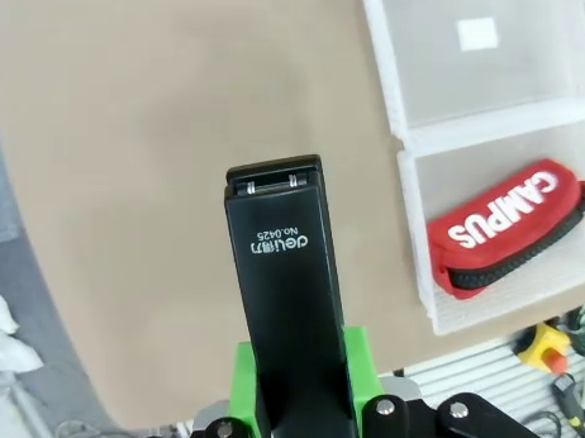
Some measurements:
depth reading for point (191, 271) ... 0.520 m.
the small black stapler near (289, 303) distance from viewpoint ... 0.125 m.
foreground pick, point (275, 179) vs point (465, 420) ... Point (465, 420).
